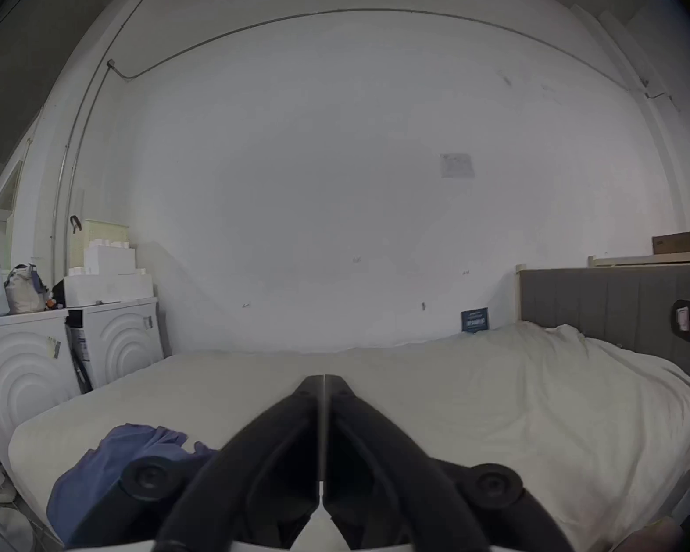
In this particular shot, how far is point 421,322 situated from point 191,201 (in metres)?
1.576

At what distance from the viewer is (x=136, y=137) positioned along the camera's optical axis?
4.434ft

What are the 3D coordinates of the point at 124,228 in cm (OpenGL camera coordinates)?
(-140.5, 30.8, -115.5)

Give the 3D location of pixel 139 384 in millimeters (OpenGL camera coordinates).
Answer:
(-810, -443, -702)

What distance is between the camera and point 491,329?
4.259 feet

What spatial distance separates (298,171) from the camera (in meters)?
1.328

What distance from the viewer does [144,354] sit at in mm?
1048

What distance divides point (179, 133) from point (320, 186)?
1.193 meters

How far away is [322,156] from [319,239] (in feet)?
1.627

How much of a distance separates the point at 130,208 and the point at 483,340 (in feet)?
7.928

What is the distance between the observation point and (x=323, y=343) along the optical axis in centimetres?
131.5

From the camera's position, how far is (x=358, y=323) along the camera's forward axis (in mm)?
1315

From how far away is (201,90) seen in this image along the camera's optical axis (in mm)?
1343

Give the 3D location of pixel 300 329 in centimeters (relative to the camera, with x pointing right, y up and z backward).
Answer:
(-23.9, -29.5, -131.9)

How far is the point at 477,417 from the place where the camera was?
19.41 inches

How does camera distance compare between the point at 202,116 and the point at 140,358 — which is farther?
the point at 202,116

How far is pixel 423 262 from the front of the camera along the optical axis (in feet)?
4.315

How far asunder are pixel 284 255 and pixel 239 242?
0.286 m

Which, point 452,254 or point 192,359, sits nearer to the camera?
point 192,359

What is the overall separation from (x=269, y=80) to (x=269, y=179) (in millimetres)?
816

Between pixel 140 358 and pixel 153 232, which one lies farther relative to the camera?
pixel 153 232
